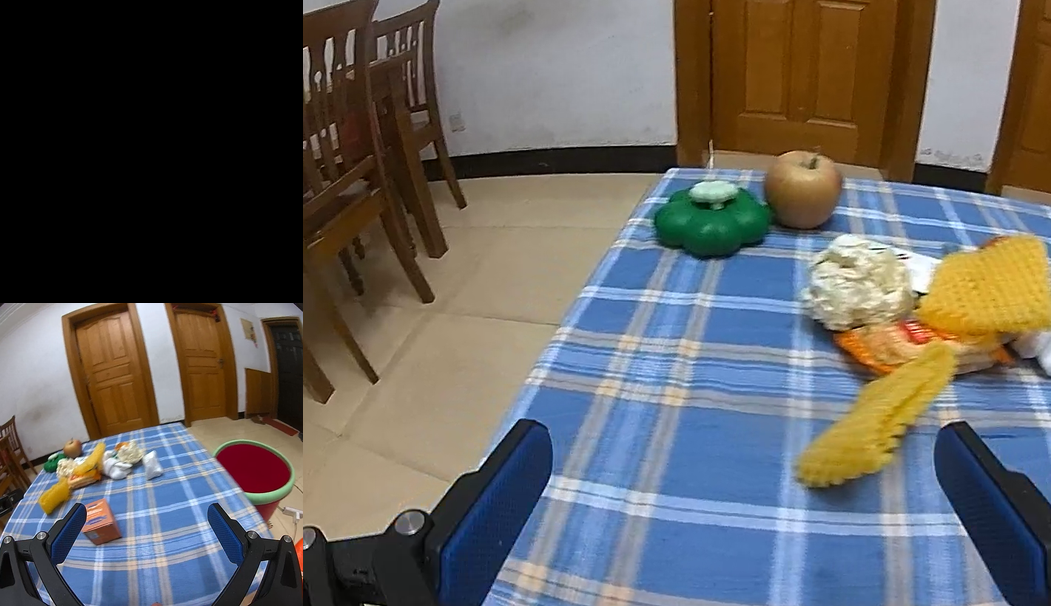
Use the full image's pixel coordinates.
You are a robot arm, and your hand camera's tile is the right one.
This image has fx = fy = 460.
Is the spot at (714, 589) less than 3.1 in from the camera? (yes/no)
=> No
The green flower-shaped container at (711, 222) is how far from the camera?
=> Maybe 13.5 in.
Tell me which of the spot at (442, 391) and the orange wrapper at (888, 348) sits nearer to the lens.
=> It's the orange wrapper at (888, 348).
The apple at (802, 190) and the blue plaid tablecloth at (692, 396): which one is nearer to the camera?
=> The blue plaid tablecloth sits closer.
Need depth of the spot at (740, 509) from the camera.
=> Close to 7.3 in.
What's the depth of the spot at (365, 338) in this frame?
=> About 47.6 in from the camera.
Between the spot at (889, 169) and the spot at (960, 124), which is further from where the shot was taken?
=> The spot at (889, 169) is further.
